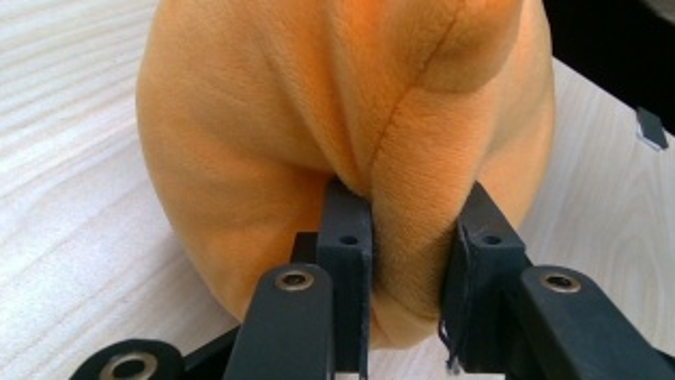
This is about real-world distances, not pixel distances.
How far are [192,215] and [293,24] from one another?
0.152 feet

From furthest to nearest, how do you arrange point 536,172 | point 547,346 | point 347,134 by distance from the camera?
point 536,172 > point 347,134 > point 547,346

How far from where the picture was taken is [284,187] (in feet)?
0.314

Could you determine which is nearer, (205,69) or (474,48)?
(474,48)

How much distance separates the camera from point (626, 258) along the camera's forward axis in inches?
9.50

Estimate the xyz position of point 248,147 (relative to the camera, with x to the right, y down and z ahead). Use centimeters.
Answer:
(-1.7, -0.8, 9.1)

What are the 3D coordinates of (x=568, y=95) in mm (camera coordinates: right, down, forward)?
(177, -72, 347)

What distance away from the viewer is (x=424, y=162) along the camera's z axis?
0.077m

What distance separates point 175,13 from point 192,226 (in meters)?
0.045

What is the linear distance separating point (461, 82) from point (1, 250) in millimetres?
142

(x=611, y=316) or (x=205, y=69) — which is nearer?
(x=611, y=316)

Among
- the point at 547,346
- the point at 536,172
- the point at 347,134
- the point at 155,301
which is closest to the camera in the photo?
the point at 547,346

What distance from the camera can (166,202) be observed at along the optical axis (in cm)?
10.9

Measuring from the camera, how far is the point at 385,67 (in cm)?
7.1

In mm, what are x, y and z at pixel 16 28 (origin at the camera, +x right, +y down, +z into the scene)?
(-134, -68, 200)

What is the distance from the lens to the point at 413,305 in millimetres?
92

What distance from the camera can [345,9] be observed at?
0.264ft

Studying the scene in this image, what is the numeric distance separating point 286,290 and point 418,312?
3.5cm

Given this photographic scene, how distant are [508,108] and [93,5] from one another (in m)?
0.215

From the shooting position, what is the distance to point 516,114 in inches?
3.75

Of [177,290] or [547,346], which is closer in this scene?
[547,346]

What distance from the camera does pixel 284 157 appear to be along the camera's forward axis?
3.59 inches

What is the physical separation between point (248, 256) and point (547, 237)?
18.0 cm
